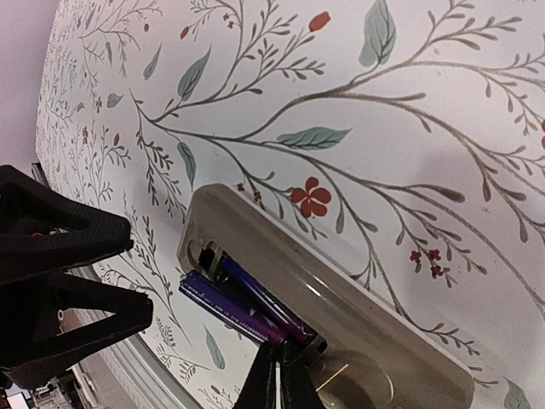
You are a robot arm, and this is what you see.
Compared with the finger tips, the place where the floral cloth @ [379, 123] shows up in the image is higher.
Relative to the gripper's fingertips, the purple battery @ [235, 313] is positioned 1.5 centimeters left, 0.9 centimeters up and 1.0 centimeters forward.
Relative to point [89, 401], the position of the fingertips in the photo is higher.
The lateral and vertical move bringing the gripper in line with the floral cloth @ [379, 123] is 3.3 centimeters right and 7.3 centimeters up.
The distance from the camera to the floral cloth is 8.7 centimeters.
